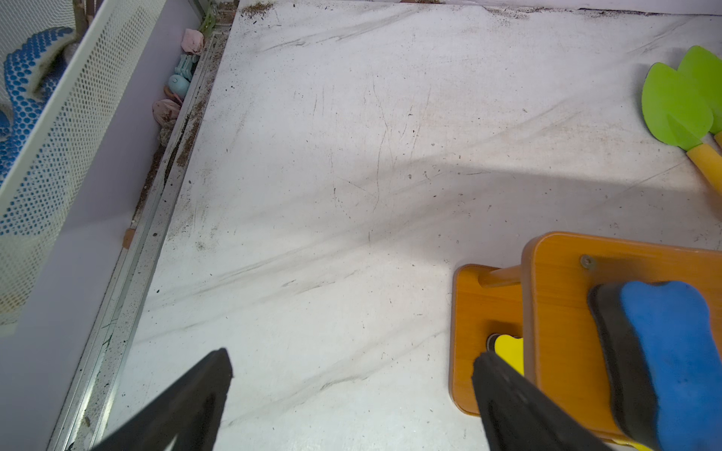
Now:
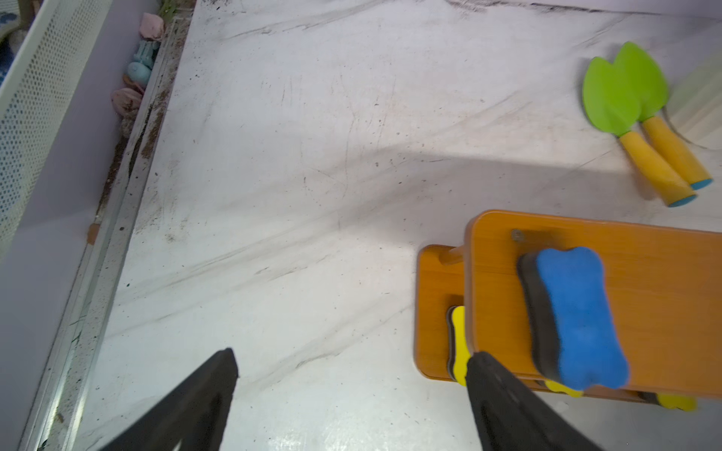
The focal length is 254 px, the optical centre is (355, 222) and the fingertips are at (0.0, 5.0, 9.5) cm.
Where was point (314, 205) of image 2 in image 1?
[344, 217]
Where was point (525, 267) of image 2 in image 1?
[601, 301]
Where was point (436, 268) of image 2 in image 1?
[474, 290]
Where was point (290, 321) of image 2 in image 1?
[316, 338]
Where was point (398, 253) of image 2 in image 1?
[432, 271]
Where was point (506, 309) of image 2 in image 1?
[578, 350]
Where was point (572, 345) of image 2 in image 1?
[672, 404]
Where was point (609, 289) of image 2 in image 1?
[715, 334]
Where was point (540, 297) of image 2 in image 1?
[624, 339]
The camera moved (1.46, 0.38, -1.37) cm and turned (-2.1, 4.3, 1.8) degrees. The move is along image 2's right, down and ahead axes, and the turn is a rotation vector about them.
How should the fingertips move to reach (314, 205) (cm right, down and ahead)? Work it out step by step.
Match in image 1: (344, 217)
Lens distortion: small
With the camera's turn undone = (344, 217) rotated by (2.1, -4.3, -1.8) degrees = (324, 208)
Disparity in x = 324 − 314 = 10 px
Pixels from centre = 324 − 355 = -31 px
Depth = (focal length × move right − pixels from centre × move ahead) / disparity = (254 × 1.46 − (-31) × (-1.37)) / 10 = (370.84 − 42.47) / 10 = 328.37 / 10 = 32.8 cm
Right of the camera ≈ -5.3 cm
Down from the camera ≈ -2.0 cm
Offset = (right, down, depth) − fingertips = (-5.3, -2.0, 32.8) − (0.0, 5.0, 9.5) = (-5.3, -7.0, 23.3) cm
If I closed now, would that point be between the fingertips? no
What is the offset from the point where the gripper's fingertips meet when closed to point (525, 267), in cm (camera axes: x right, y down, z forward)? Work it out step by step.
Match in image 1: (601, 301)
Lens distortion: small
With the camera's turn undone = (601, 301) rotated by (2.1, -4.3, -1.8) degrees = (566, 279)
Disparity in x = 566 − 525 = 41 px
Pixels from centre = 566 − 355 = 211 px
Depth = (focal length × move right − pixels from centre × move ahead) / disparity = (254 × 1.46 − 211 × (-1.37)) / 41 = (370.84 − (-289.07)) / 41 = 659.91 / 41 = 16.1 cm
Right of the camera ≈ 10.8 cm
Down from the camera ≈ 2.7 cm
Offset = (right, down, depth) − fingertips = (10.8, 2.7, 16.1) − (0.0, 5.0, 9.5) = (10.8, -2.3, 6.6) cm
If I closed now, would that point be between the fingertips? no
